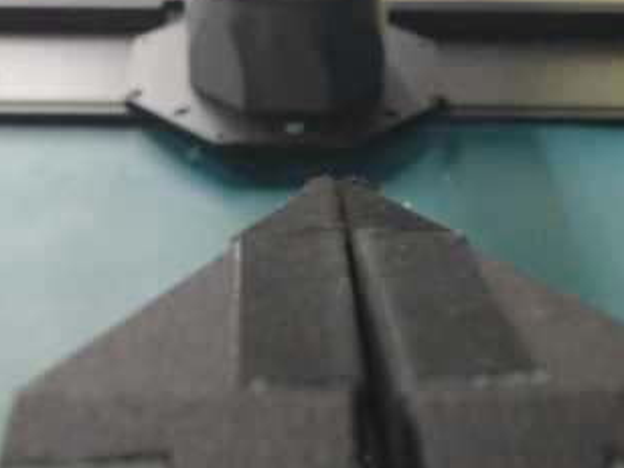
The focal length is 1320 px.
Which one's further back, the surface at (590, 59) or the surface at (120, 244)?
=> surface at (590, 59)
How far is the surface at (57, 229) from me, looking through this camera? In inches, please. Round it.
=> 25
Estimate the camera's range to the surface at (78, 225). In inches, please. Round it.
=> 25
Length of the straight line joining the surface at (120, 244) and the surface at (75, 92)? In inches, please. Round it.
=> 7
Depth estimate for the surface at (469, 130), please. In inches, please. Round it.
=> 29
